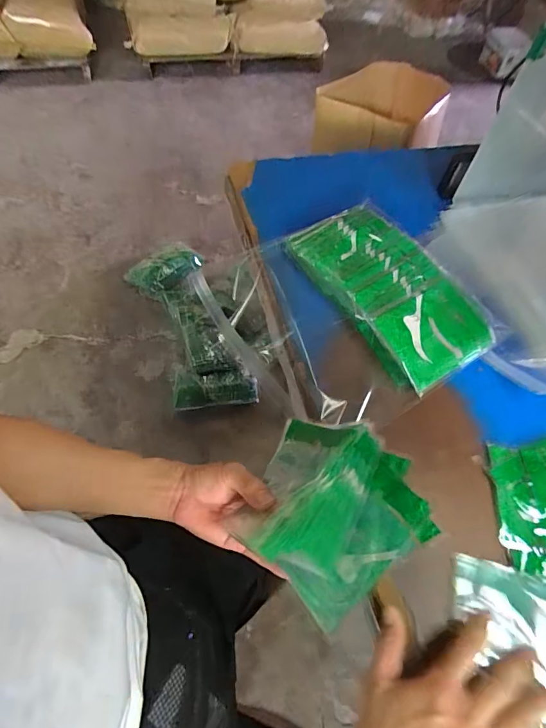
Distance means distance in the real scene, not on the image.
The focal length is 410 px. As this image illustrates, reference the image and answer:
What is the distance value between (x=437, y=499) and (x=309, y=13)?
6.783ft

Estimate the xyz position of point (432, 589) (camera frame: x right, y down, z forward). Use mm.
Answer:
(149, 211, 385)

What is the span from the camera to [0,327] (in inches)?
57.36

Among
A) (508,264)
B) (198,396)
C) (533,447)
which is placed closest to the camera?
(533,447)

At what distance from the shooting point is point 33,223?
1768 millimetres

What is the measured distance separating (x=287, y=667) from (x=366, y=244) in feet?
3.018

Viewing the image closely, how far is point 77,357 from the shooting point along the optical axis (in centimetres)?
134.4

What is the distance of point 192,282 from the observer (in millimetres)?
1463

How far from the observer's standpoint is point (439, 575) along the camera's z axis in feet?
1.281

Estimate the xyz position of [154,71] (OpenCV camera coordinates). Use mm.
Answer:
(-652, -1609, 2264)

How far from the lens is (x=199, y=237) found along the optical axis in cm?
175.0

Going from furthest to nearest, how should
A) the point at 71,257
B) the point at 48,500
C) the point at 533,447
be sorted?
1. the point at 71,257
2. the point at 533,447
3. the point at 48,500

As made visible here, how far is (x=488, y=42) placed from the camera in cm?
215.8

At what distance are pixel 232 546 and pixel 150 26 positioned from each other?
8.545 feet

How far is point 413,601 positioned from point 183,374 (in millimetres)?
966

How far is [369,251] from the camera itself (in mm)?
554

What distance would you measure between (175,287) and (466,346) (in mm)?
1135

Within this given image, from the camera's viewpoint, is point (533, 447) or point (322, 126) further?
point (322, 126)

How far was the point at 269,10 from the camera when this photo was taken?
1.811 metres

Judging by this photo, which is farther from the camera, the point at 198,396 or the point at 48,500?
the point at 198,396

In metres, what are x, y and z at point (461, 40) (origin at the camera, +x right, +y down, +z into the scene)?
(0.969, -1.662, 2.116)

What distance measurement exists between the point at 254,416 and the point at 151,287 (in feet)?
2.050

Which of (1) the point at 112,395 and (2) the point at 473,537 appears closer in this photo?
(2) the point at 473,537
